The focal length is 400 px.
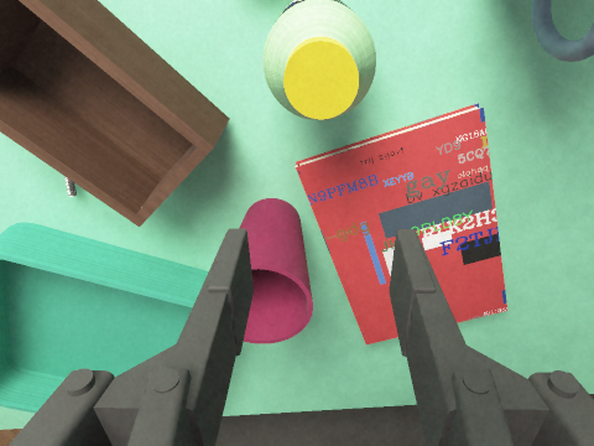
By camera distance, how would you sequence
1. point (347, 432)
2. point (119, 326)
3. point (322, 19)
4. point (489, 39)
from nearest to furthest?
1. point (322, 19)
2. point (489, 39)
3. point (119, 326)
4. point (347, 432)

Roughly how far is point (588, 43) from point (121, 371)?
46.6 cm

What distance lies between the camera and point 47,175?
1.033 feet

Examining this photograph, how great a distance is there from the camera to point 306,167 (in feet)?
0.960

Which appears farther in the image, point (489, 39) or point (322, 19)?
point (489, 39)

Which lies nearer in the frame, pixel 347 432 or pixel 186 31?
pixel 186 31

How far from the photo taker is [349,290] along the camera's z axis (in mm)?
353

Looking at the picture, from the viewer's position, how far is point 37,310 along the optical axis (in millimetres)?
385

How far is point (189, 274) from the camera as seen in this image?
349mm

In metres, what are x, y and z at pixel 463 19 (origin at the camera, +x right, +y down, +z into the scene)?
(0.105, -0.128, 0.247)

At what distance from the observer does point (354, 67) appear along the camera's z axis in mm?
156

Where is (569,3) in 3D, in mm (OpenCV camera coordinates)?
(169, -136, 240)

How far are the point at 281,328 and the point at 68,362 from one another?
0.918ft

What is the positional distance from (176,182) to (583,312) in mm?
389

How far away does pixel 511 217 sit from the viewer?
0.321 metres

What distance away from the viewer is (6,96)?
250 millimetres

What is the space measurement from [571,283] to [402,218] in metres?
0.184
